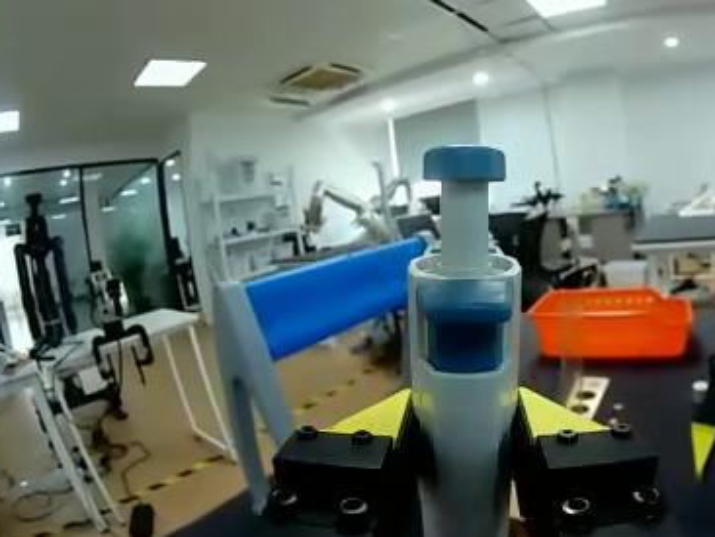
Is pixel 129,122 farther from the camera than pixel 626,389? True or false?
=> True
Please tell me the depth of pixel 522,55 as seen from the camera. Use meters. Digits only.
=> 3.738
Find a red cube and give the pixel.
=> Not in this picture
